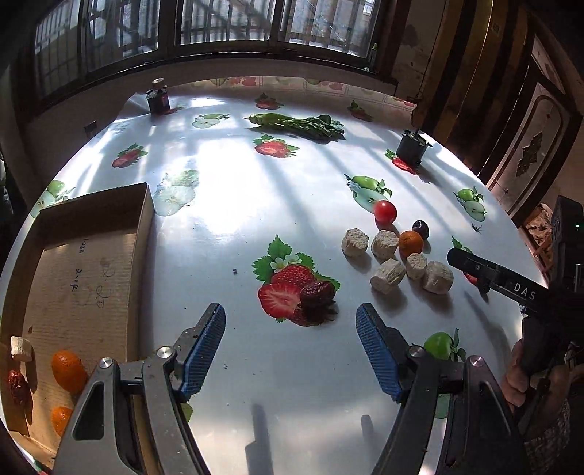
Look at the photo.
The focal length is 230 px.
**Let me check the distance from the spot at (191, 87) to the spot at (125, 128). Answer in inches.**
Roughly 8.5 in in a straight line.

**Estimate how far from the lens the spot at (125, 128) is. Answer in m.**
That's 0.358 m.

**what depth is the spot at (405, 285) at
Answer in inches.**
Roughly 8.1 in from the viewpoint.

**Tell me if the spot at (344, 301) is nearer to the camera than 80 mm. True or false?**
False.

